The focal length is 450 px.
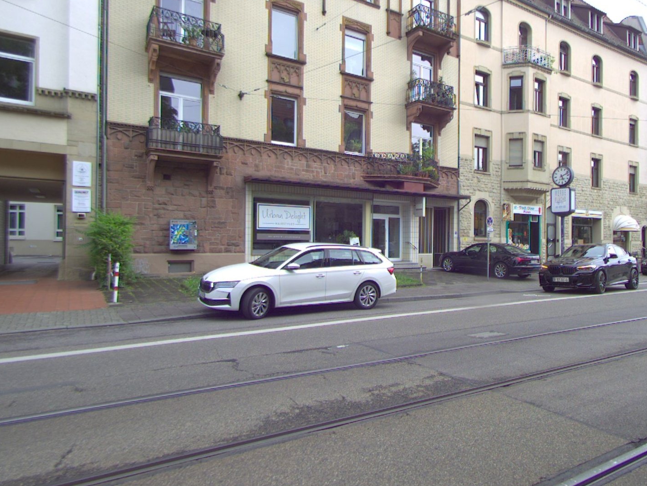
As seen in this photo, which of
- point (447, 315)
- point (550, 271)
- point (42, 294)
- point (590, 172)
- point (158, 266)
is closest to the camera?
point (447, 315)

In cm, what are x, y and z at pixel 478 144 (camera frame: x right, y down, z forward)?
(872, -528, 2435)

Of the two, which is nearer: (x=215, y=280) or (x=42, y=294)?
(x=215, y=280)

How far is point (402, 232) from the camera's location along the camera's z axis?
72.6 ft

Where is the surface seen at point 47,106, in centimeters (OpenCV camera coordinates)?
(-864, -413, 1491)

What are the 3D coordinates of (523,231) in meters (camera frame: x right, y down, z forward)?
(12.90, -0.68, 27.81)

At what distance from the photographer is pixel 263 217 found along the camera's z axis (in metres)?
18.2

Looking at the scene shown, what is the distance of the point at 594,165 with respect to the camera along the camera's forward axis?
98.3 feet

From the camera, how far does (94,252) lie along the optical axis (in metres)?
13.9

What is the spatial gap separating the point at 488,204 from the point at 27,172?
822 inches

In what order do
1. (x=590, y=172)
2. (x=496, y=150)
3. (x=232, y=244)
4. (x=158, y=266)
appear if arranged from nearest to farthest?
1. (x=158, y=266)
2. (x=232, y=244)
3. (x=496, y=150)
4. (x=590, y=172)

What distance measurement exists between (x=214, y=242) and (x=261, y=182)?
9.67ft

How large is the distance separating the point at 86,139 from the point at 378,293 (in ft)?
35.7

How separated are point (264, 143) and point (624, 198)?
1111 inches

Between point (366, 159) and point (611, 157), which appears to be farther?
point (611, 157)

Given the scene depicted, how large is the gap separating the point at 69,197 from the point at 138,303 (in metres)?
6.71

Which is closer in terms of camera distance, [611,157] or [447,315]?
[447,315]

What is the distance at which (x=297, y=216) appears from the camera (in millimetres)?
18936

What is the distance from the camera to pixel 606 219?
30.4 m

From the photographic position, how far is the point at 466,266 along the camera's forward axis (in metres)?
21.3

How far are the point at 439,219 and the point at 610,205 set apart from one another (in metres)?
16.1

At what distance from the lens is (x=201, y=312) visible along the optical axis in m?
9.77

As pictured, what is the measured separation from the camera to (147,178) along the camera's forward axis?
638 inches
